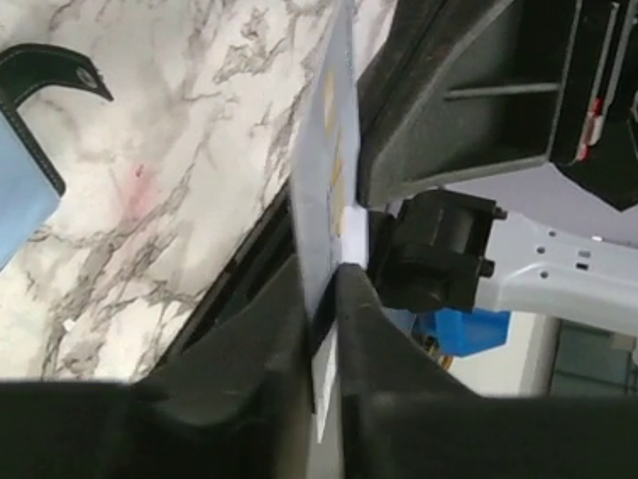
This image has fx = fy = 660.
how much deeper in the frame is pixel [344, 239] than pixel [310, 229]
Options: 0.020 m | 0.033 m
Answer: 0.033 m
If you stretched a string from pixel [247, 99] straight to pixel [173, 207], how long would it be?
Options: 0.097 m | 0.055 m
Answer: 0.097 m
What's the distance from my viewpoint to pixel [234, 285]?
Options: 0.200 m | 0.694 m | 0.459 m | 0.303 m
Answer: 0.459 m
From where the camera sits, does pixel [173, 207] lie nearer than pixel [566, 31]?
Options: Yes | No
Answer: No
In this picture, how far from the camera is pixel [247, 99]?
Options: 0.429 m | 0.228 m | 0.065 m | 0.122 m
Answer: 0.429 m
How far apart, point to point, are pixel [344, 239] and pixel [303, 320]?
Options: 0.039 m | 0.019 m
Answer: 0.039 m
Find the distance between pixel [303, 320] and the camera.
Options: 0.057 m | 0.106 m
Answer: 0.106 m
